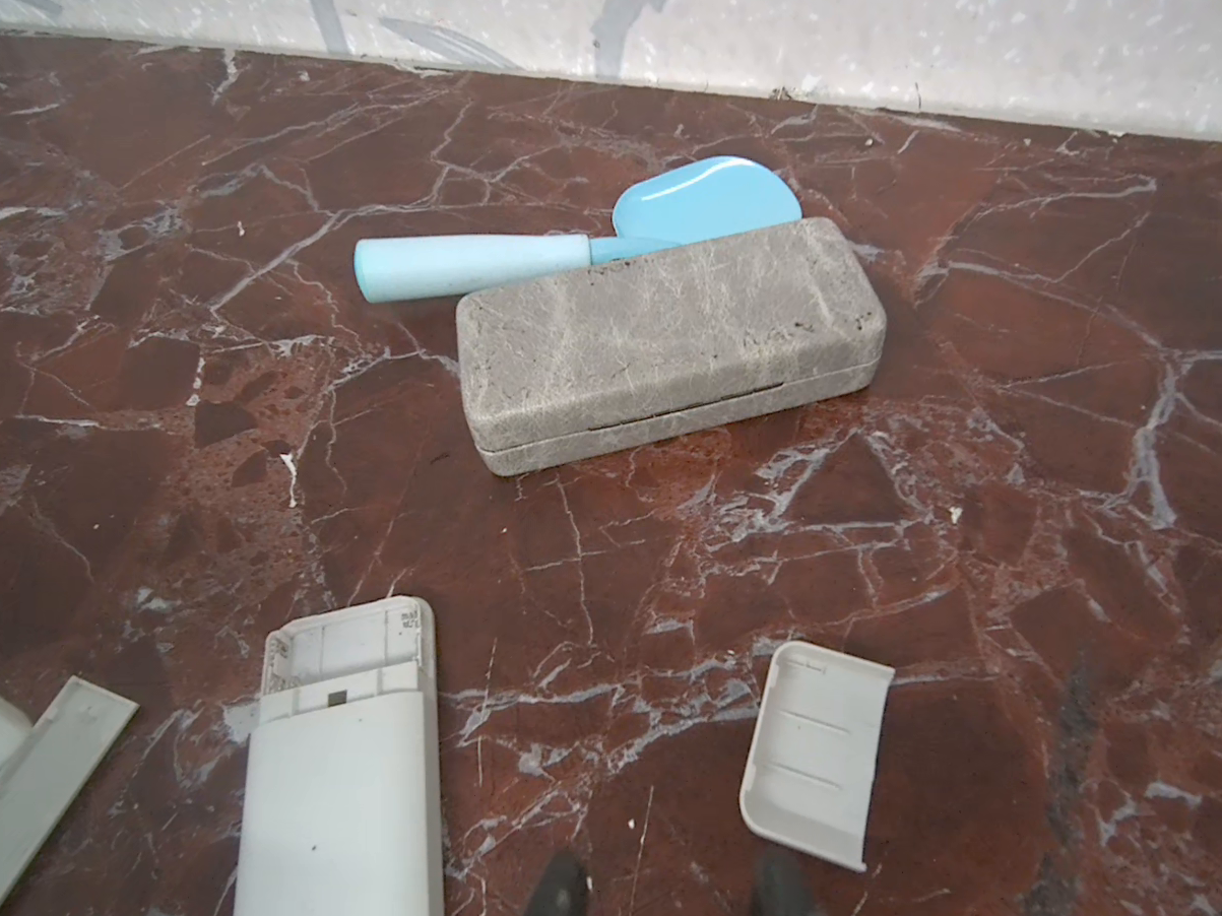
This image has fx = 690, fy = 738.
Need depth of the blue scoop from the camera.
~31.3 centimetres.
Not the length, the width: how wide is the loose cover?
~3.9 centimetres.
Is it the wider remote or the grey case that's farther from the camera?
The grey case.
